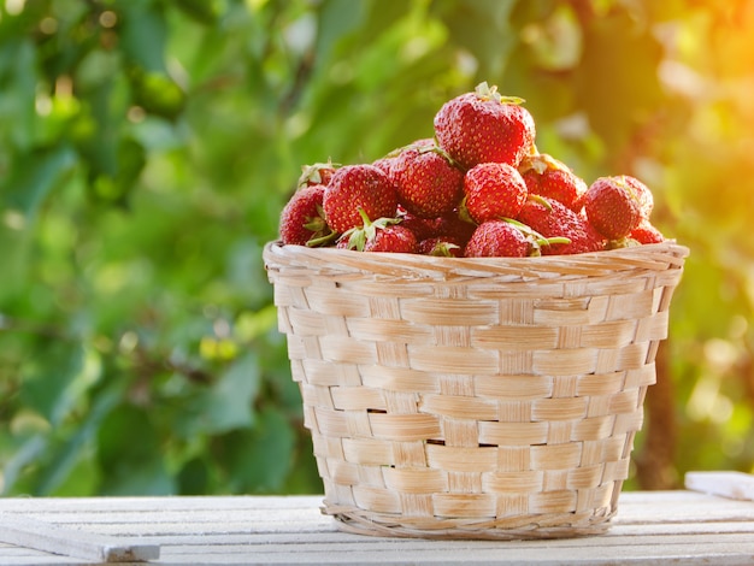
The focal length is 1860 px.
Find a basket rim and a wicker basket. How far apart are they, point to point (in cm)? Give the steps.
Basket rim: at (476, 265), depth ≈ 68.8 cm
Wicker basket: at (473, 383), depth ≈ 70.8 cm
Offset in the image plane ≈ 4.5 cm
Depth offset = 70.8 - 68.8 = 2.0 cm
Distance = √(offset in the image plane² + depth offset²) = √(4.5² + 2.0²) = 4.9 cm
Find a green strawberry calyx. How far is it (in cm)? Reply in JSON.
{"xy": [366, 230], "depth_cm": 71.4}
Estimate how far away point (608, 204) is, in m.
0.732
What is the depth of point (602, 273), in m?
0.702
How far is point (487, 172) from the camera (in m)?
0.714
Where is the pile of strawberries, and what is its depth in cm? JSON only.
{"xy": [467, 195], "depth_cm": 72.3}
